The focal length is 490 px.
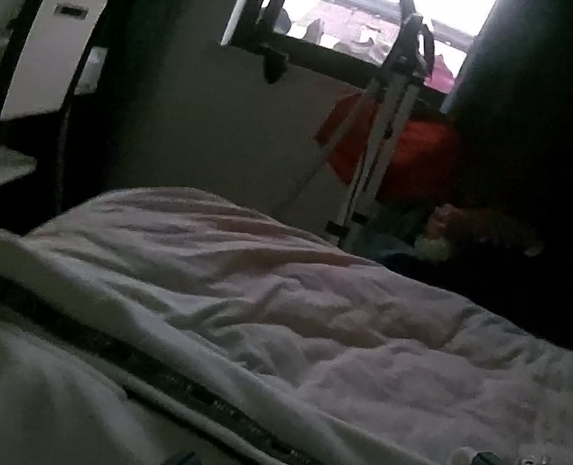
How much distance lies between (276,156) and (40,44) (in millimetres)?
907

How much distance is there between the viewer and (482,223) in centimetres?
130.7

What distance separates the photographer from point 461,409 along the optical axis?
41.3cm

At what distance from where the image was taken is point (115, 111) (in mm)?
1756

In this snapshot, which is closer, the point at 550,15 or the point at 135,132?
the point at 550,15

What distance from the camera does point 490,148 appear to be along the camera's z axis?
143.4 cm

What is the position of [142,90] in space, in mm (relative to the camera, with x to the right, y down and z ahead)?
(-544, -553, 1745)

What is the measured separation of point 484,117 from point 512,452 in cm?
127.3

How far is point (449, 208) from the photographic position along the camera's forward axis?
1368 mm

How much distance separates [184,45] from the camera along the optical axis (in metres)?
1.698

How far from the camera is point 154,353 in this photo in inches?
11.18

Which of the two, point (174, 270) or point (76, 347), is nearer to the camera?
point (76, 347)

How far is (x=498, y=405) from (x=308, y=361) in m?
0.202

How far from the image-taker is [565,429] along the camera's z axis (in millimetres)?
426

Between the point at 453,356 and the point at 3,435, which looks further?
the point at 453,356

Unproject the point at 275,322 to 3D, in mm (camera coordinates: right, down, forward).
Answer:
(-10, 84, 449)

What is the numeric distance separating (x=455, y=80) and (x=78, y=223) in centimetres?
133.0

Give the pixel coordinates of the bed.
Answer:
[367,330]
